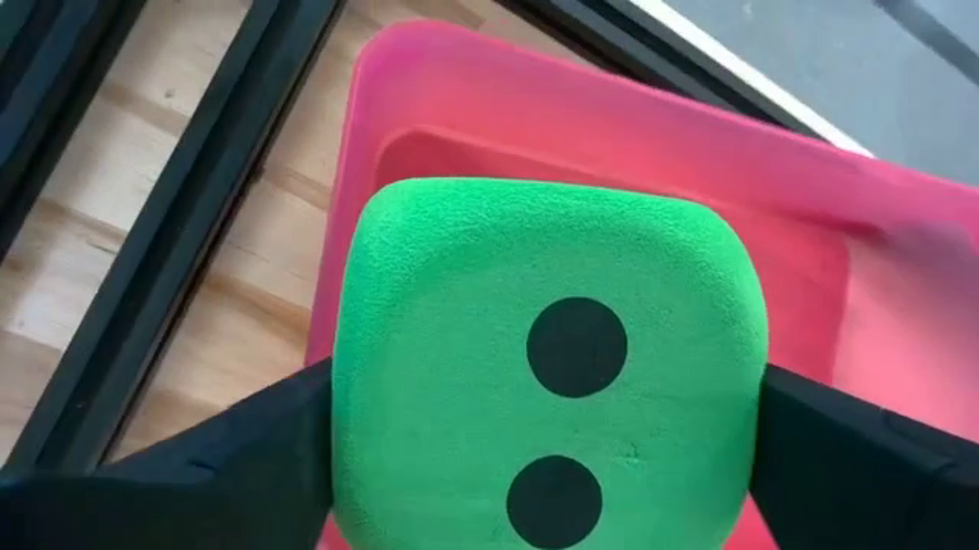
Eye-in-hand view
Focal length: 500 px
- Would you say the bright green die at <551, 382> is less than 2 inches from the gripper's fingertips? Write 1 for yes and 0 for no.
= 1
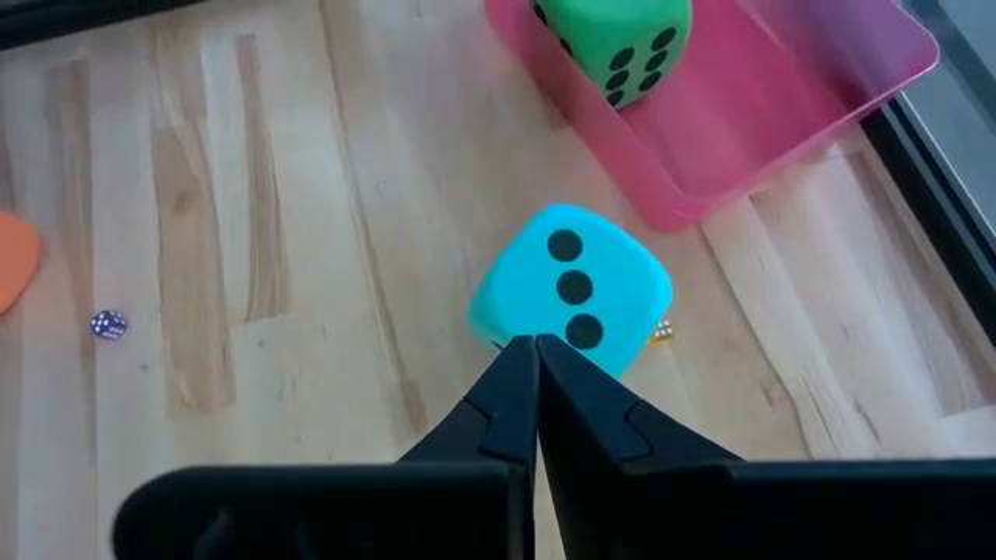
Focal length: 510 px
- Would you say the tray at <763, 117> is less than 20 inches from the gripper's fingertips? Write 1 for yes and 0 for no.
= 1
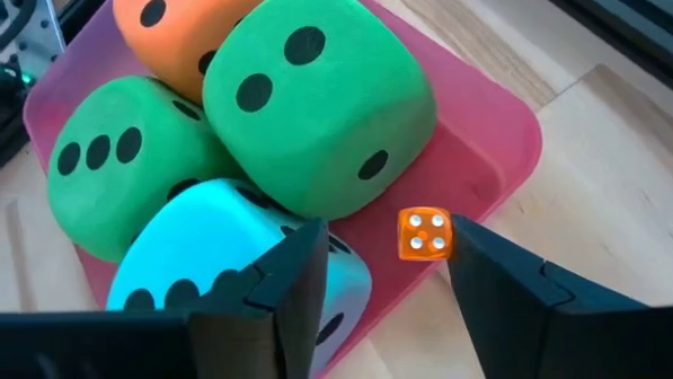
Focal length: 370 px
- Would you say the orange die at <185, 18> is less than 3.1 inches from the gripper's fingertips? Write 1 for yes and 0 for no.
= 0
